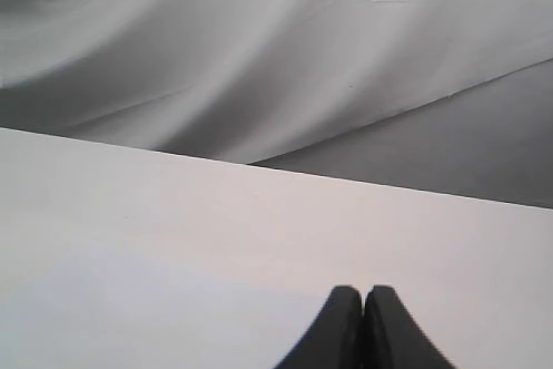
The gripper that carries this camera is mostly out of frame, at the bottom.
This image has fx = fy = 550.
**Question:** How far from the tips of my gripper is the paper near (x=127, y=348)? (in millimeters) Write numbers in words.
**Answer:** Four hundred millimetres

